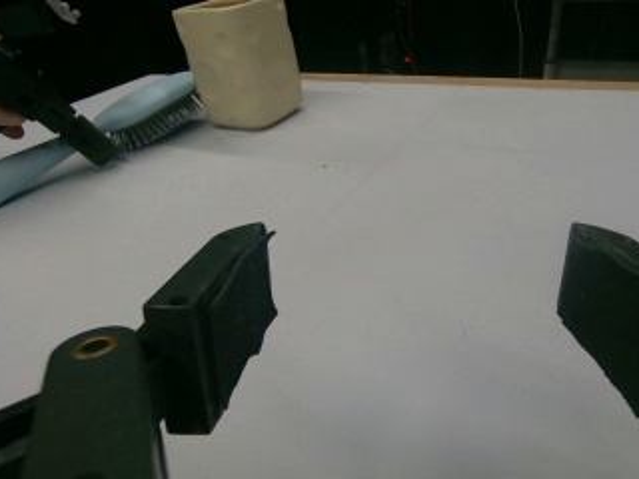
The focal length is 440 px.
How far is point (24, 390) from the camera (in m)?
0.185
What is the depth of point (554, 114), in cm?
36.9
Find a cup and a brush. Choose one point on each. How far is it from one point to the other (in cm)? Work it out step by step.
Cup: at (236, 36), depth ≈ 36.2 cm
Brush: at (158, 106), depth ≈ 40.8 cm
Offset across the image ≈ 9.9 cm
Depth offset = 40.8 - 36.2 = 4.6 cm
Total distance = √(offset across the image² + depth offset²) = √(9.9² + 4.6²) = 10.9 cm
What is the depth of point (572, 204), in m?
0.254
